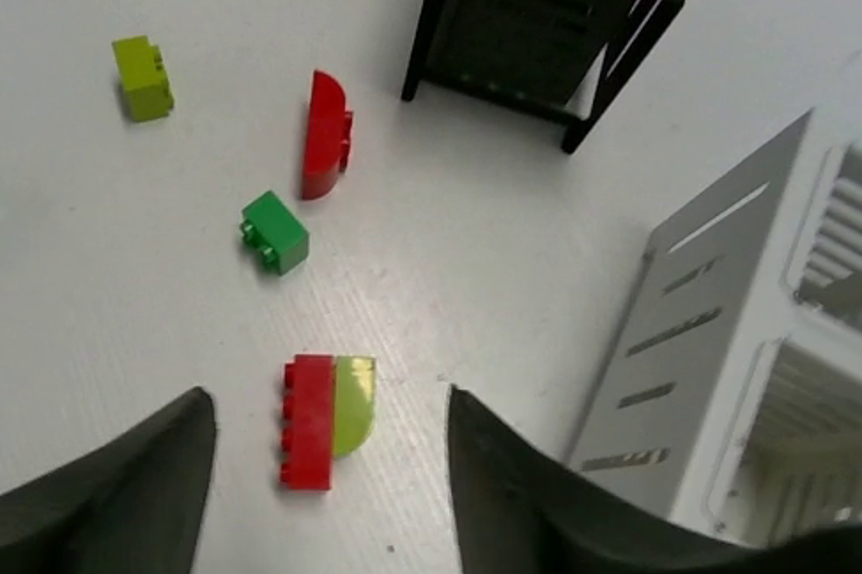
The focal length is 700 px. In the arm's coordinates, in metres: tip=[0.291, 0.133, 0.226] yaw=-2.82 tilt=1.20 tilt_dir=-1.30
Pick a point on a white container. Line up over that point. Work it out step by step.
White container: at (710, 381)
Spot straight below the gripper: (297, 481)
Gap right in the image ≈ 0.143 m
Gap up in the image ≈ 0.028 m
Image right, in the arm's axes = (cos(yaw), sin(yaw)) = (cos(-2.82), sin(-2.82)) = (-0.949, -0.316)
Image up, in the arm's axes = (-sin(yaw), cos(yaw)) = (0.316, -0.949)
Move = gap right × image right + gap up × image up = 0.143 × (-0.949, -0.316) + 0.028 × (0.316, -0.949) = (-0.127, -0.072) m
New position = tip + move = (0.291, 0.133) + (-0.127, -0.072) = (0.164, 0.061) m
Length of the move = √((-0.127)² + (-0.072)²) = 0.146 m
Lined up before moving (within 0.02 m)? 0.146 ≥ 0.02, so no
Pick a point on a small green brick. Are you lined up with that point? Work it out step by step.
Small green brick: at (275, 234)
Spot straight below the gripper: (297, 481)
Gap right in the image ≈ -0.015 m
Gap up in the image ≈ 0.121 m
Image right, in the arm's axes = (cos(yaw), sin(yaw)) = (cos(-2.82), sin(-2.82)) = (-0.949, -0.316)
Image up, in the arm's axes = (-sin(yaw), cos(yaw)) = (0.316, -0.949)
Move = gap right × image right + gap up × image up = -0.015 × (-0.949, -0.316) + 0.121 × (0.316, -0.949) = (0.052, -0.110) m
New position = tip + move = (0.291, 0.133) + (0.052, -0.110) = (0.343, 0.023) m
Length of the move = √(0.052² + (-0.110)²) = 0.122 m
Lined up (within 0.02 m)? 0.122 ≥ 0.02, so no
